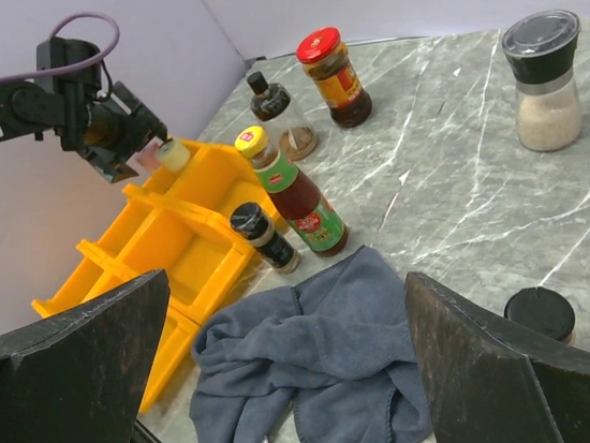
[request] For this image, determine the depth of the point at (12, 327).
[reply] 742 mm
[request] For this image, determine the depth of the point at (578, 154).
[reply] 437 mm
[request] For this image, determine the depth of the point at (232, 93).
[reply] 932 mm
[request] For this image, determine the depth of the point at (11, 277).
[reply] 727 mm
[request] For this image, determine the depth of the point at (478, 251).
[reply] 430 mm
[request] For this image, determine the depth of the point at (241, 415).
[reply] 438 mm
